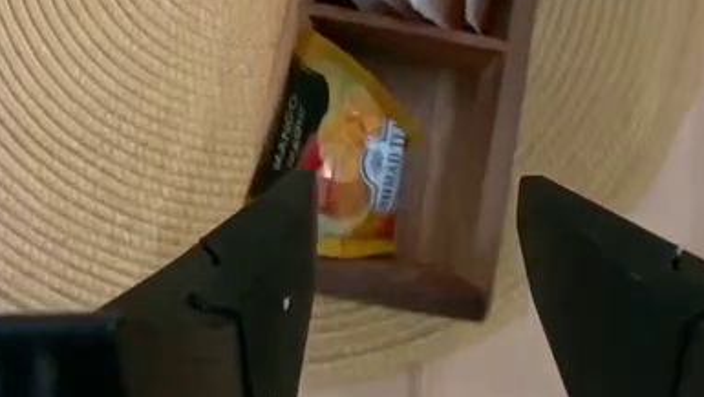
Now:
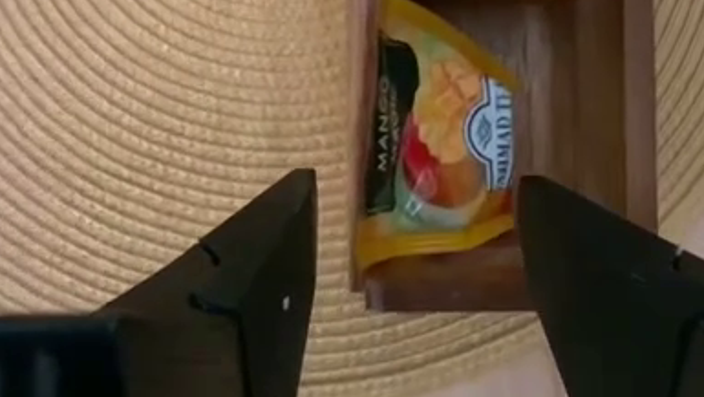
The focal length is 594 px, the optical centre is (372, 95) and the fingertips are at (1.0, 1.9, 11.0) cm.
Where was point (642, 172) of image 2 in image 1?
[491, 222]
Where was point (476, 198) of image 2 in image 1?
[358, 216]
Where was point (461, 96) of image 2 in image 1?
[363, 128]
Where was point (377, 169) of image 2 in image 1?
[271, 167]
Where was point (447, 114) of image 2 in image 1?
[347, 140]
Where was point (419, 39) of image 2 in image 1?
[335, 74]
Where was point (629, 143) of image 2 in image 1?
[484, 195]
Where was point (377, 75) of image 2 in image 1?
[287, 93]
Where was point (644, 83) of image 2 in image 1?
[507, 147]
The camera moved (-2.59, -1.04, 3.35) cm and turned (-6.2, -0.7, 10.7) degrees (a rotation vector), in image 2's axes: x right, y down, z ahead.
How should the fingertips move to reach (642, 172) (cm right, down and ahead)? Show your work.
Same point in image 1: (491, 222)
Lens distortion: small
Without the rotation = (491, 222) rotated by (6.2, 0.7, -10.7) degrees = (512, 132)
Parallax in x = 512 - 642 = -130 px
Pixels from centre = 512 - 372 = 140 px
Depth = (focal length · move right - pixels from centre · move ahead) / parallax = (594 · (-2.59) - 140 · 3.35) / (-130) = (-1538.46 - 469) / (-130) = -2007.46 / (-130) = 15.4 cm
Right of the camera = (x - centre x) · depth / focal length = (642 - 372) · 15.4 / 594 = 7.0 cm
Down from the camera = (y - centre y) · depth / focal length = (172 - 95) · 15.4 / 594 = 2.0 cm
Offset = (right, down, depth) - fingertips = (7.0, 2.0, 15.4) - (1.0, 1.9, 11.0) = (6.0, 0.1, 4.4) cm
Is that point where the fingertips would close? no
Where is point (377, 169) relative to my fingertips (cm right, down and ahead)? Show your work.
Same point in image 1: (271, 167)
Lens distortion: small
Without the rotation = (271, 167) rotated by (6.2, 0.7, -10.7) degrees = (288, 119)
Parallax in x = 288 - 377 = -89 px
Pixels from centre = 288 - 372 = -84 px
Depth = (focal length · move right - pixels from centre · move ahead) / parallax = (594 · (-2.59) - (-84) · 3.35) / (-89) = (-1538.46 - (-281.4)) / (-89) = -1257.06 / (-89) = 14.1 cm
Right of the camera = (x - centre x) · depth / focal length = (377 - 372) · 14.1 / 594 = 0.1 cm
Down from the camera = (y - centre y) · depth / focal length = (169 - 95) · 14.1 / 594 = 1.8 cm
Offset = (right, down, depth) - fingertips = (0.1, 1.8, 14.1) - (1.0, 1.9, 11.0) = (-0.9, -0.1, 3.1) cm
Is that point where the fingertips would close? no
